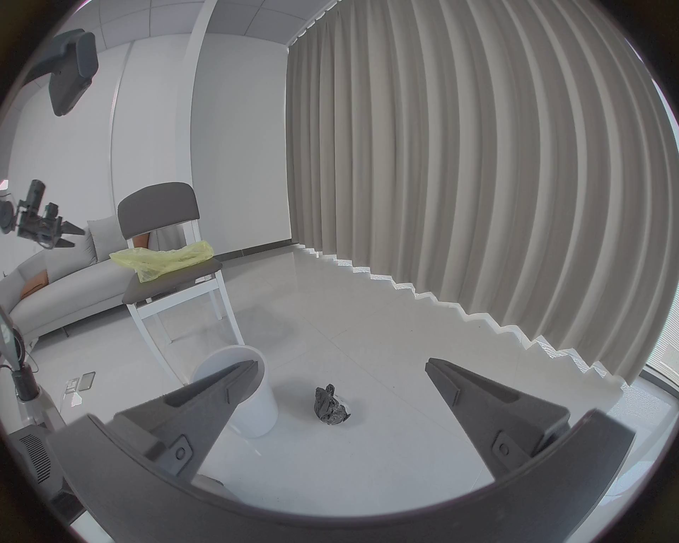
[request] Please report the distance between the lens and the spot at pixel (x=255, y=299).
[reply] 121 centimetres from the camera.
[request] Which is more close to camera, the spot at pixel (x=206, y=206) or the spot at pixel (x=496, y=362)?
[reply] That's the spot at pixel (x=496, y=362).
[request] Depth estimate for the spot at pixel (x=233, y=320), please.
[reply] That's 70 centimetres.
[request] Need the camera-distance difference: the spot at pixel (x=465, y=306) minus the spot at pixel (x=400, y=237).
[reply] My estimate is -25 centimetres.
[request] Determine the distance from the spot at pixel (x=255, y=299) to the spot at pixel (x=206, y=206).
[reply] It's about 132 centimetres.
